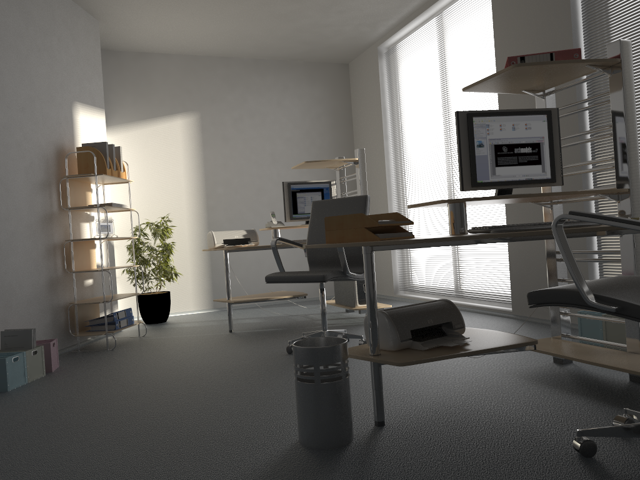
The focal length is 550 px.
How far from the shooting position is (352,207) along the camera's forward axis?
3.97 m

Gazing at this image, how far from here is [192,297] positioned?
638 cm

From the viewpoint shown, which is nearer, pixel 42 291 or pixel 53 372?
pixel 53 372

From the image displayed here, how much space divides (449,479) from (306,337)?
2.15 m

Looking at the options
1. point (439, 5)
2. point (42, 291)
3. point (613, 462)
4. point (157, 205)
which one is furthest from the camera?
point (157, 205)

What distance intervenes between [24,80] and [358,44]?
3.72 metres

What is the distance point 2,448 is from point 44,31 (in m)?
3.43

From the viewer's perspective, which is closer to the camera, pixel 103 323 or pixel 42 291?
pixel 42 291

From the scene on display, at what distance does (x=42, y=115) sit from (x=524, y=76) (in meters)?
3.55

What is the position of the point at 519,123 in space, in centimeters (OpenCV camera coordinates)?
(95, -55, 262)

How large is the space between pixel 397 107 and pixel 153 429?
15.6ft

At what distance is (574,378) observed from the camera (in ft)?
8.78

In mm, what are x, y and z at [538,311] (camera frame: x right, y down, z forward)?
(1687, 553, 4280)

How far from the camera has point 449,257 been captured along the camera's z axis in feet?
17.9

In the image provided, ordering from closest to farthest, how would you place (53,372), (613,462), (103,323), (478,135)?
(613,462), (478,135), (53,372), (103,323)

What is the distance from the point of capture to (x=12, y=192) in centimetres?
389

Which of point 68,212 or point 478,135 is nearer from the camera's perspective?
point 478,135

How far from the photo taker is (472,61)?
4.96 meters

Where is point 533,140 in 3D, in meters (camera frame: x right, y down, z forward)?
(1.01, -0.47, 2.63)

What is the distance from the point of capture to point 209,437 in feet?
7.18

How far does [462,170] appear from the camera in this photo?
8.49 feet

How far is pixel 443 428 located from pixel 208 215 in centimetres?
481

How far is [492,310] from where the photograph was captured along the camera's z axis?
4796mm
